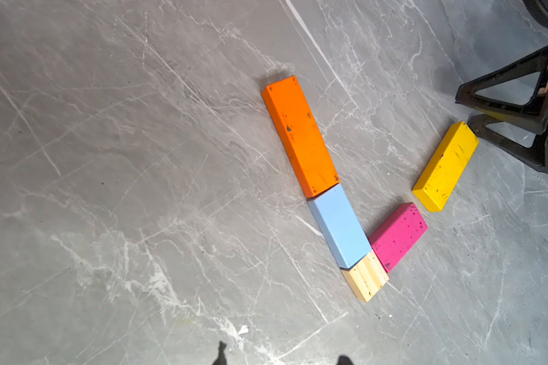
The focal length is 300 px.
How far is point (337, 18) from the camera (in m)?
0.277
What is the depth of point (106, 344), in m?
0.191
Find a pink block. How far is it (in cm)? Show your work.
Position in the image: (401, 230)
Edges: (384, 222), (410, 247)
Apparent span = sqrt((410 - 384)**2 + (247 - 222)**2) = 36 px
Real span ~ 3.3 cm
Distance = focal length * real span / apparent span = 300 * 3.3 / 36 = 27.5 cm
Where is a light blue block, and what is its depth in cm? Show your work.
Position in the image: (330, 207)
Edges: (323, 193), (357, 261)
Apparent span = sqrt((357 - 323)**2 + (261 - 193)**2) = 76 px
Real span ~ 6.0 cm
Distance = focal length * real span / apparent span = 300 * 6.0 / 76 = 23.7 cm
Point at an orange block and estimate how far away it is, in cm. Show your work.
Position in the image: (283, 94)
Edges: (283, 144), (318, 129)
Apparent span = sqrt((318 - 283)**2 + (144 - 129)**2) = 38 px
Real span ~ 3.2 cm
Distance = focal length * real span / apparent span = 300 * 3.2 / 38 = 25.3 cm
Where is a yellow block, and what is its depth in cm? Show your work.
Position in the image: (440, 176)
Edges: (431, 157), (461, 175)
Apparent span = sqrt((461 - 431)**2 + (175 - 157)**2) = 35 px
Real span ~ 3.5 cm
Distance = focal length * real span / apparent span = 300 * 3.5 / 35 = 30.0 cm
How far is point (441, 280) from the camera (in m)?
0.297
